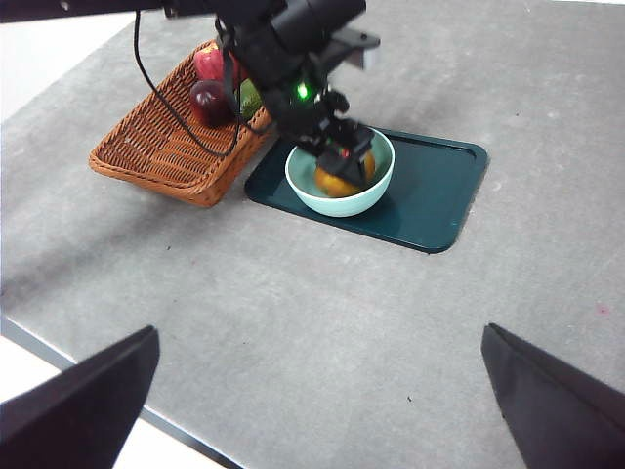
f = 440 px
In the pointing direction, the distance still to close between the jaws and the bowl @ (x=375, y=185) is 340 millimeters.
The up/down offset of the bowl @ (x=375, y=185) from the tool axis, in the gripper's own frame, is 47 millimeters down.
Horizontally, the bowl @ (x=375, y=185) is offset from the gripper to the right.
